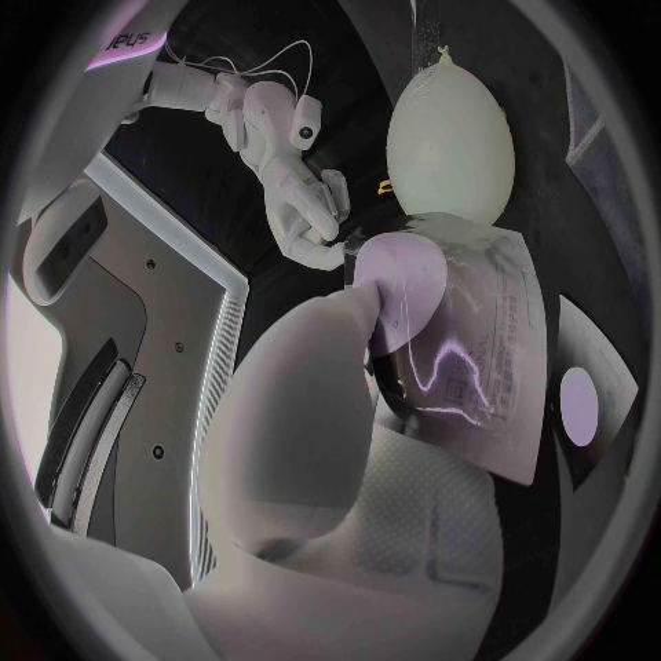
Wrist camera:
Prompt: Can you estimate how far the spot at [193, 314] is from the spot at [314, 153] in mm?
Response: around 1374 mm

Prompt: I'm wondering how far the spot at [266, 296] is from the spot at [178, 190]. In mm, please.
Response: around 1098 mm

Prompt: what depth is the spot at [314, 153] at
In mm, please.
Response: around 1003 mm

Prompt: Which is nearer in depth, the spot at [176, 368] or the spot at [193, 314]?
Response: the spot at [176, 368]

Prompt: the camera and the spot at [266, 296] less than 2000 mm apart? Write 1 for yes and 0 for no.
Response: 1

Prompt: What's the camera depth reading for the spot at [181, 449] in mm?
Response: around 1016 mm

Prompt: Is the spot at [221, 154] further away from the camera than the spot at [178, 190]? Write 1 for yes and 0 for no.
Response: 0

